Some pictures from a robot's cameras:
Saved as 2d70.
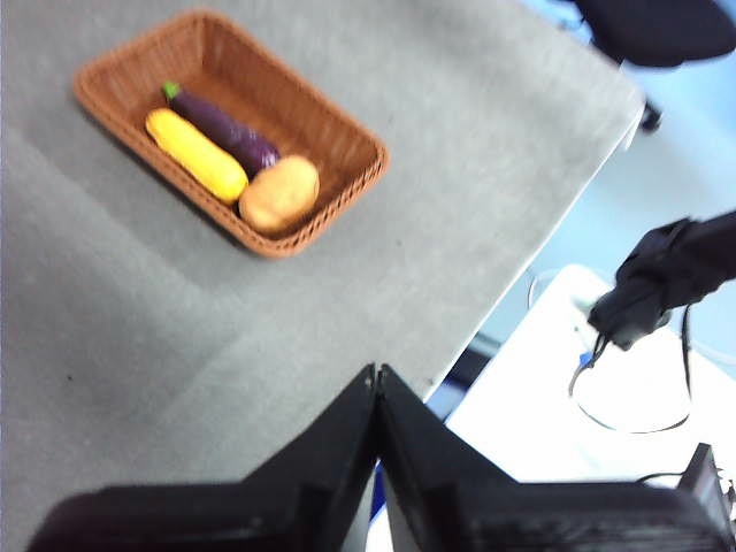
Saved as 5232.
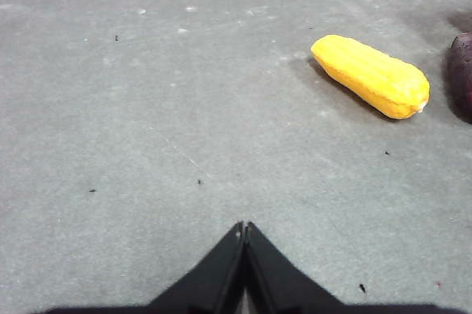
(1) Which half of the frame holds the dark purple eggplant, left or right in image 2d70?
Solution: Left.
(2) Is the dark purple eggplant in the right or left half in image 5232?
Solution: Right.
